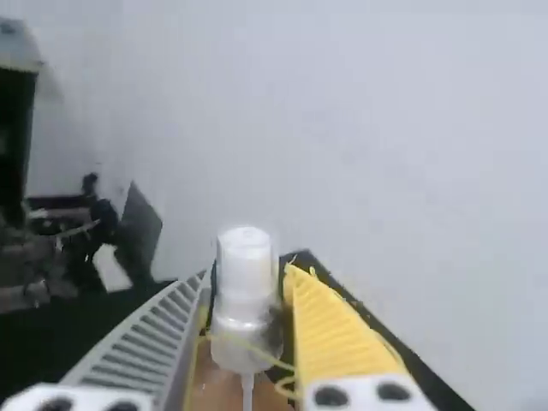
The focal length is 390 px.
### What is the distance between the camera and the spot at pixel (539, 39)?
Looks like 19.0 inches.

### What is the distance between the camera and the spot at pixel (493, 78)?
Looks like 20.6 inches.

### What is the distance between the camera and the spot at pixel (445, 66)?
Looks like 22.4 inches.

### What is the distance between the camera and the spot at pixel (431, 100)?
Looks like 23.2 inches.

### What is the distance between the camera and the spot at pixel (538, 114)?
Looks like 19.3 inches.

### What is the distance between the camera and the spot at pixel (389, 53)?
Looks like 24.7 inches.

